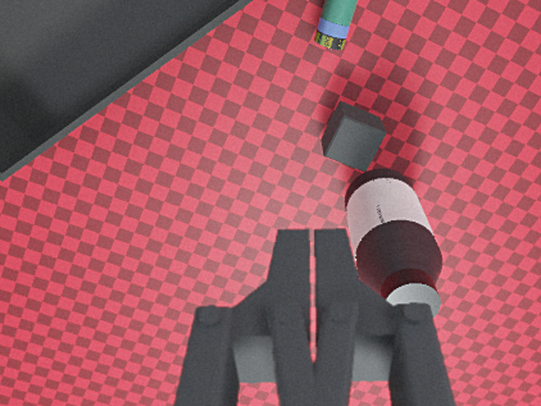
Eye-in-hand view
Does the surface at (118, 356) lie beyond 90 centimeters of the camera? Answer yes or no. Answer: No.
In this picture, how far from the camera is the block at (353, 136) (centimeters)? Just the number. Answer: 33.6
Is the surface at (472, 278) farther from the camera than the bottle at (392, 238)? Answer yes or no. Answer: Yes.
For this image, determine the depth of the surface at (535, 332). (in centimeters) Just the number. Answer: 45.0
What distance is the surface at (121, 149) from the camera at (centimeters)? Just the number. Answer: 37.6
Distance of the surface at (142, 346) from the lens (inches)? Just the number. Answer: 18.2
